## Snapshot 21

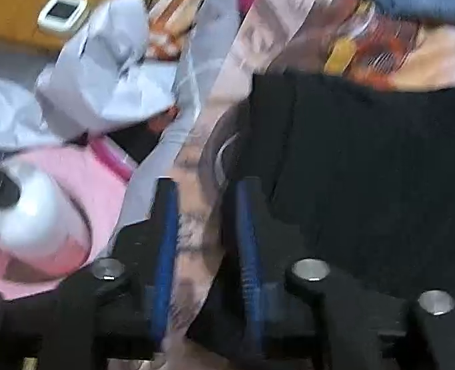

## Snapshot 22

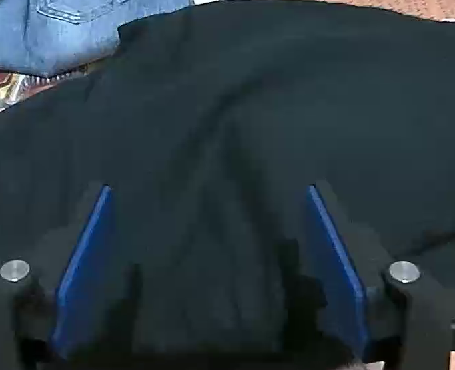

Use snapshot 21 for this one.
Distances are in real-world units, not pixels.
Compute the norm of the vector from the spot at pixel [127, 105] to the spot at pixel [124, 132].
The vector from the spot at pixel [127, 105] to the spot at pixel [124, 132] has a length of 3.0 cm.
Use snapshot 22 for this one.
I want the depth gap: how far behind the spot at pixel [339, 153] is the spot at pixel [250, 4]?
The front-to-back separation from the spot at pixel [339, 153] back to the spot at pixel [250, 4] is 7.0 cm.
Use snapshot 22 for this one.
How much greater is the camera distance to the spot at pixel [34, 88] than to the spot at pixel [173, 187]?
Relative to the camera, the spot at pixel [34, 88] is deeper than the spot at pixel [173, 187] by 10.8 cm.
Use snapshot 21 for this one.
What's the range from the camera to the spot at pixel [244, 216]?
The spot at pixel [244, 216] has a depth from the camera of 10.1 cm.
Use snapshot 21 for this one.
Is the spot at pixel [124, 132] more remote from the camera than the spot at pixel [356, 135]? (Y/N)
Y.
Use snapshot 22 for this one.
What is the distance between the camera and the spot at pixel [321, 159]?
The range from the camera to the spot at pixel [321, 159] is 20.9 cm.
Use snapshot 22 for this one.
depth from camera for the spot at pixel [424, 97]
The distance between the camera and the spot at pixel [424, 97] comes out to 23.1 cm.
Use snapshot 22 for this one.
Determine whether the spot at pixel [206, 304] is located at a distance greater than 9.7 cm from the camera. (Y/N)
Y.
